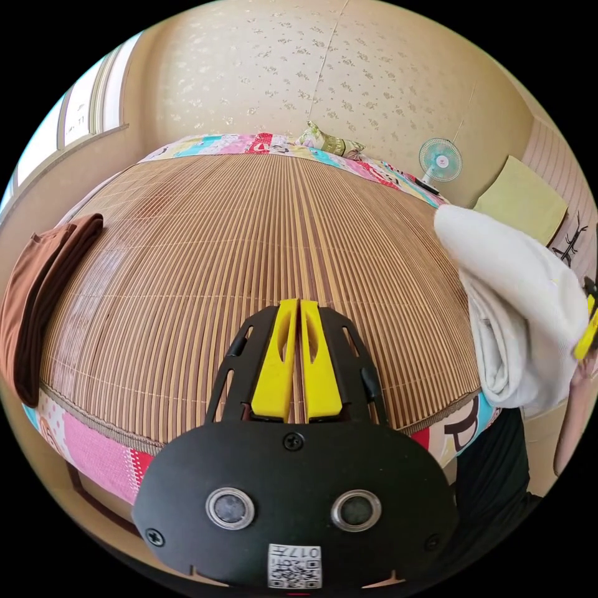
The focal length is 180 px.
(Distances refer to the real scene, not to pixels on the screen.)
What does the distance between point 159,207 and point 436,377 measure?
57.8cm

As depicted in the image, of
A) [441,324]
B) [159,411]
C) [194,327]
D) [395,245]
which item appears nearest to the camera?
[159,411]

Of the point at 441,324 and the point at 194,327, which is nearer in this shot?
the point at 194,327

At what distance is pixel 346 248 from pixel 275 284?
0.145 metres

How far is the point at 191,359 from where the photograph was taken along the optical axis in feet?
0.471

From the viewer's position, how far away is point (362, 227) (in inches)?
13.67

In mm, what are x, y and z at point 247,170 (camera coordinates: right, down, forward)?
(-168, -425, 444)

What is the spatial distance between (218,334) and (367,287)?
201mm

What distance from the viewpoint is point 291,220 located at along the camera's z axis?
308 mm

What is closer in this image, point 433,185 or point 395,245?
point 395,245

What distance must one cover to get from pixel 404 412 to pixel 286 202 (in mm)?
418

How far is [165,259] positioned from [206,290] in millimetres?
95

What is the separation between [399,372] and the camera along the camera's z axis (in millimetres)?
173

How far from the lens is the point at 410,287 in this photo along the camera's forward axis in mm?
265

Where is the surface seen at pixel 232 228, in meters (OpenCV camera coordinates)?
(-0.112, -0.124, 0.258)

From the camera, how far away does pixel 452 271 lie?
36.1cm

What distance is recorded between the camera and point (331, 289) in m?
0.226

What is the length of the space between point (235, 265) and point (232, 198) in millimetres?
214

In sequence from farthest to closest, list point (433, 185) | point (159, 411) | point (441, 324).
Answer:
point (433, 185) → point (441, 324) → point (159, 411)

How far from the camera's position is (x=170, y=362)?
13.7cm

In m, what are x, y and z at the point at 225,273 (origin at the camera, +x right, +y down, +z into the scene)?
(-0.094, -0.040, 0.207)

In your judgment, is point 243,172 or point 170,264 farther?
point 243,172

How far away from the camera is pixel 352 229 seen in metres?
0.330
